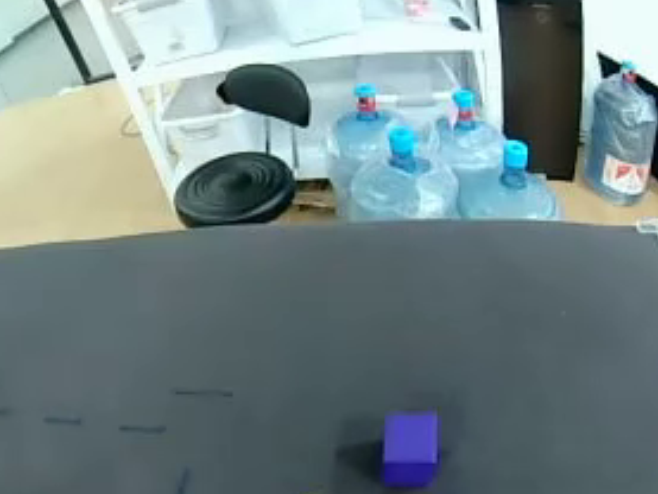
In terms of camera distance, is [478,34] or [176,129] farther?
[176,129]

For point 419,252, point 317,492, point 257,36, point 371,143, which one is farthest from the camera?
point 257,36

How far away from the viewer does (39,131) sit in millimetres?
2754

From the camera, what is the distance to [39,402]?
1.059ft

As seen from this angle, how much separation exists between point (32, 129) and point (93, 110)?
1.520 feet

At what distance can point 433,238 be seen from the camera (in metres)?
0.426

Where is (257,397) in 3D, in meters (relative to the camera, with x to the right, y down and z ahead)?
(-0.045, 0.099, 0.319)

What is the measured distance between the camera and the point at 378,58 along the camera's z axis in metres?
1.590

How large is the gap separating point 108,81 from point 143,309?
3340 millimetres

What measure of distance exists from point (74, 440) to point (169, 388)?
0.078 meters

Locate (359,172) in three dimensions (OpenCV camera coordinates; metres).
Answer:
(0.079, -0.174, 1.184)

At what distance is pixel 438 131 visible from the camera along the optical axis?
4.025ft

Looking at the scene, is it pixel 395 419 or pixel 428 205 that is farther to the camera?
pixel 428 205

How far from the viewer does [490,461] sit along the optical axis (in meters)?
0.275

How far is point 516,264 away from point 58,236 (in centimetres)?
187.4

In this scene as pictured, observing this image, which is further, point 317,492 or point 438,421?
point 438,421

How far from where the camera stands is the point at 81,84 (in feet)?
10.635

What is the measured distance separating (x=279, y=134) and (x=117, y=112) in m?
1.621

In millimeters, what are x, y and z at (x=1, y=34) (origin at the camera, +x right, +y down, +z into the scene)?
(-2180, -1699, 2900)

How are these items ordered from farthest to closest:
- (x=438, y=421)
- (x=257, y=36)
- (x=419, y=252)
(x=257, y=36)
(x=419, y=252)
(x=438, y=421)

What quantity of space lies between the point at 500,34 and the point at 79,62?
2885 millimetres

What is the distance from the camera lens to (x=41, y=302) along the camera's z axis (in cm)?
41.1

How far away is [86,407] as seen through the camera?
0.318m
